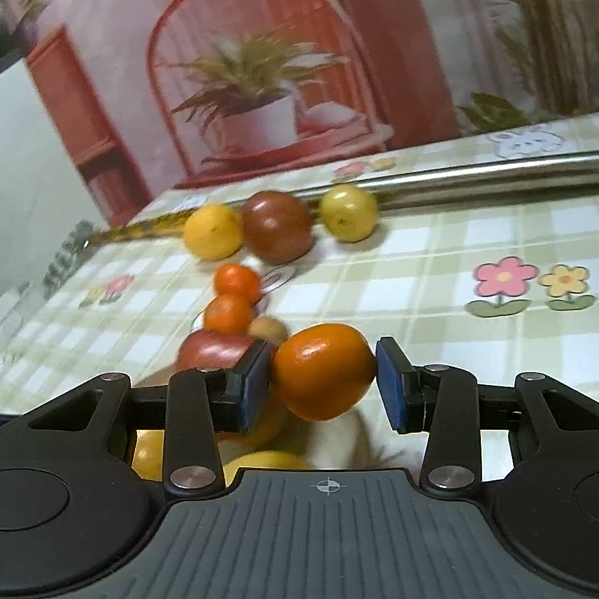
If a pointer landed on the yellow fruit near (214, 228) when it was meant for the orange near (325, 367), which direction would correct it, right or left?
right
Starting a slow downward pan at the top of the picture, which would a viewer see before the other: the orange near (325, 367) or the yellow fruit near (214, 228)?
the yellow fruit
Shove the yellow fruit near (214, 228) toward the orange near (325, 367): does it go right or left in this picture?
right
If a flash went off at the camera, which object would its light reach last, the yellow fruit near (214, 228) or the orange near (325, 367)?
the yellow fruit
